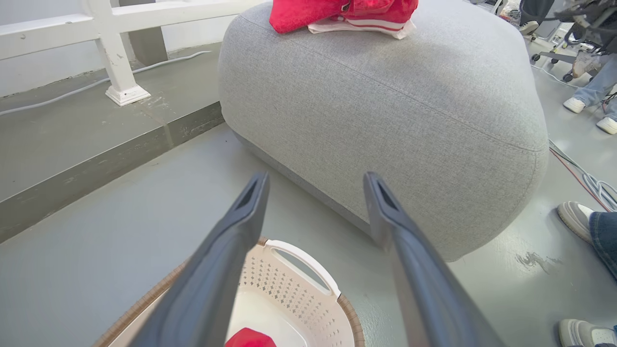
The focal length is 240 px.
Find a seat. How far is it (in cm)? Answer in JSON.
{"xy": [385, 121], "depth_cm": 30.3}
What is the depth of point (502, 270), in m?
0.51
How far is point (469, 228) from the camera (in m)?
0.31
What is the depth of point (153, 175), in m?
0.51
